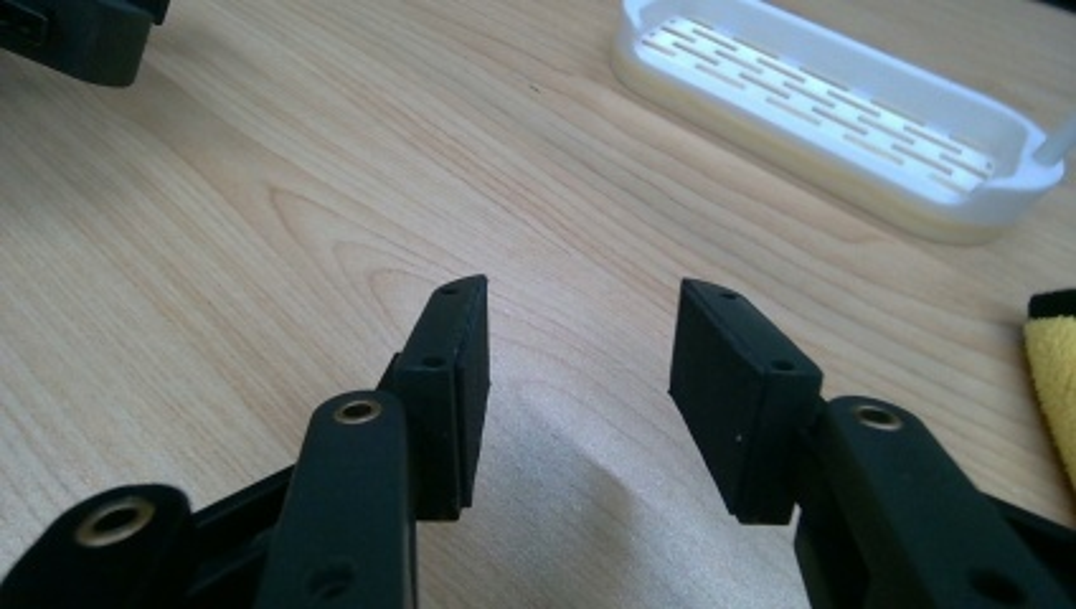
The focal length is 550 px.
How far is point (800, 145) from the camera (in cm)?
19.5
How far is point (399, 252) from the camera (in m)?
0.155
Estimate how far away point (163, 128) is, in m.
0.176
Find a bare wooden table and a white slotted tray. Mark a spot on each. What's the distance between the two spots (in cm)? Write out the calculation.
Bare wooden table: pixel (255, 229), depth: about 15.3 cm
White slotted tray: pixel (838, 115), depth: about 21.2 cm
Offset in the image plane: about 20.2 cm
Depth offset = 21.2 - 15.3 = 5.9 cm
Straight-line distance = sqrt(offset in the image plane^2 + depth offset^2) = sqrt(20.2^2 + 5.9^2) = 21.0 cm
